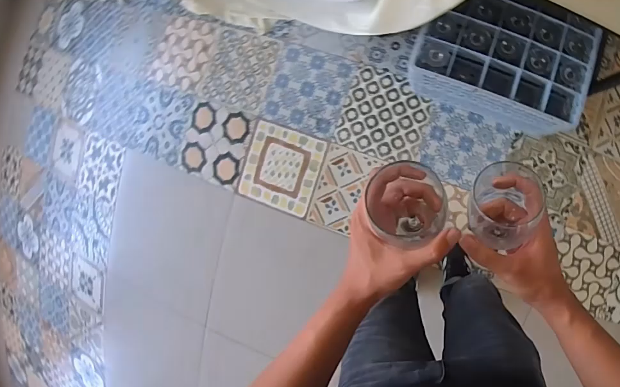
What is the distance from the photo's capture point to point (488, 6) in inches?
36.79

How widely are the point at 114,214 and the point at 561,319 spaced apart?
1.827 m

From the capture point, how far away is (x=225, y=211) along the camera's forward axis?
1556 millimetres

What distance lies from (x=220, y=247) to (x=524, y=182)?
1373mm

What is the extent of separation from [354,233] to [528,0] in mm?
927

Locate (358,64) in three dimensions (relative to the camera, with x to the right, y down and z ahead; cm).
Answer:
(16.1, -46.1, 136.1)

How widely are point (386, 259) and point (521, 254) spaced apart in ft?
0.470

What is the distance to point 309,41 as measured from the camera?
140.2cm

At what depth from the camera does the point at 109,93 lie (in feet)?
5.605

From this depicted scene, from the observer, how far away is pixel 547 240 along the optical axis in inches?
14.48

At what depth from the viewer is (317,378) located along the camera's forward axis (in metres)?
0.419

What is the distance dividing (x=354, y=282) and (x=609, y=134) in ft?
4.262

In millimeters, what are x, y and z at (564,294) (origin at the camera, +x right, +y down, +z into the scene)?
(271, 115, 354)

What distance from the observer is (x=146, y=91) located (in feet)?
5.420

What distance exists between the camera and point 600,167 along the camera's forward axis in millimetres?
1151

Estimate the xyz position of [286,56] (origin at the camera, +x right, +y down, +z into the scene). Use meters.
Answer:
(-0.106, -0.511, 1.433)

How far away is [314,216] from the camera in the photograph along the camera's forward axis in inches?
57.50
